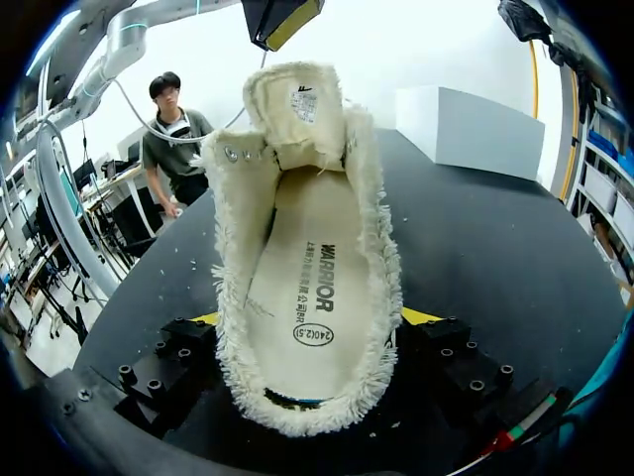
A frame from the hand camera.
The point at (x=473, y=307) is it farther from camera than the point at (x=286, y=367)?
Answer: Yes
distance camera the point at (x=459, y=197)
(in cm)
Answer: Its depth is about 21.5cm.
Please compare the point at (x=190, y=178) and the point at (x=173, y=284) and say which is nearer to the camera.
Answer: The nearer one is the point at (x=173, y=284).
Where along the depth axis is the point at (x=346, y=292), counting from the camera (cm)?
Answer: Somewhere near 10.3cm.
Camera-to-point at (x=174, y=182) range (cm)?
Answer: The depth is 109.2cm.
